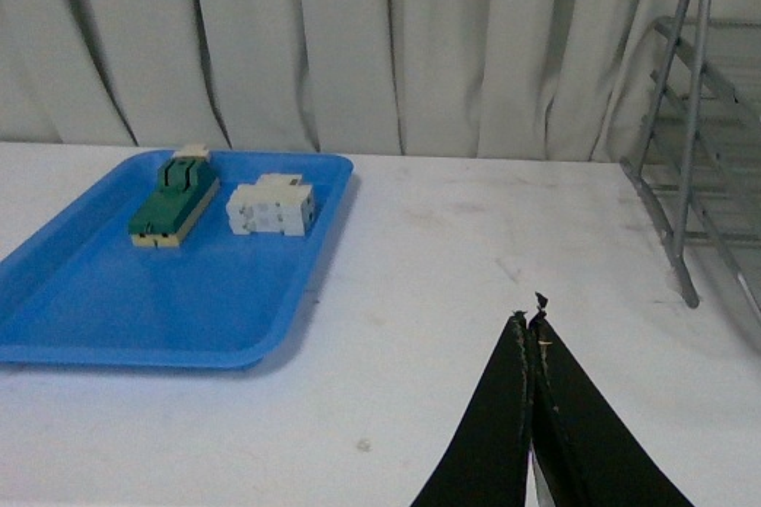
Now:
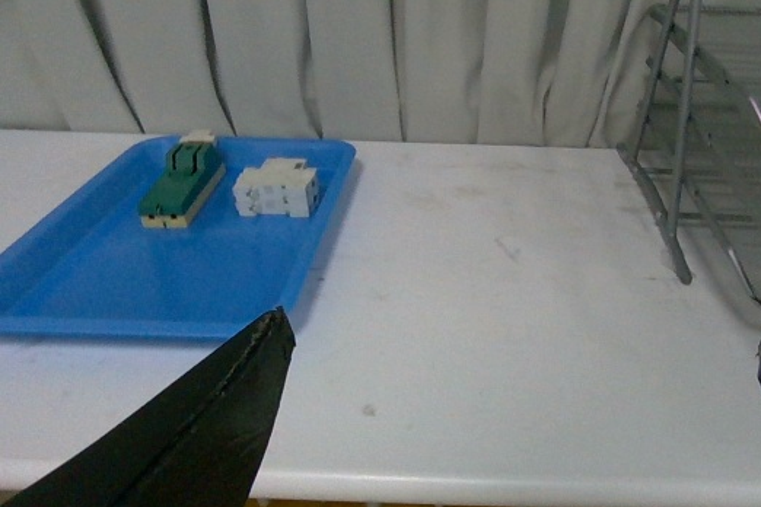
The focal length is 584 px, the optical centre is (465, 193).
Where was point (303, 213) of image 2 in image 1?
[299, 231]
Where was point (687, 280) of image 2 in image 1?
[694, 303]
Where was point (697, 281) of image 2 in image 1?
[704, 305]
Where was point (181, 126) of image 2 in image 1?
[175, 138]
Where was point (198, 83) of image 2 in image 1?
[193, 96]
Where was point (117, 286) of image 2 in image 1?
[104, 309]
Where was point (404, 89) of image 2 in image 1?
[403, 102]
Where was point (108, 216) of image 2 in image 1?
[98, 234]
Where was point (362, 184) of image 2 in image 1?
[359, 200]
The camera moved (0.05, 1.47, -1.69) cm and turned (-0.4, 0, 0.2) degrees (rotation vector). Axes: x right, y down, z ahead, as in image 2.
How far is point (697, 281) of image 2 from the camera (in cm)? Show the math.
Same point in image 1: (704, 305)
Lens distortion: small
With the camera's turn undone = (704, 305) rotated by (0.4, 0, -0.2) degrees = (704, 300)
Shift in y = 300 − 281 = 19 px
Pixels from centre = 300 − 193 = 107 px
Depth = (focal length × move down − pixels from centre × move ahead) / shift = (584 × 1.47 − 107 × (-1.69)) / 19 = (858.48 − (-180.83)) / 19 = 1039.31 / 19 = 54.7 cm
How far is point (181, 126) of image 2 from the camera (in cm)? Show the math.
Same point in image 1: (175, 138)
Lens distortion: small
With the camera's turn undone = (175, 138) rotated by (0.4, 0, -0.2) degrees = (175, 135)
Shift in y = 135 − 126 = 9 px, too small to triangulate
Estimated depth ≈ 75.8 cm
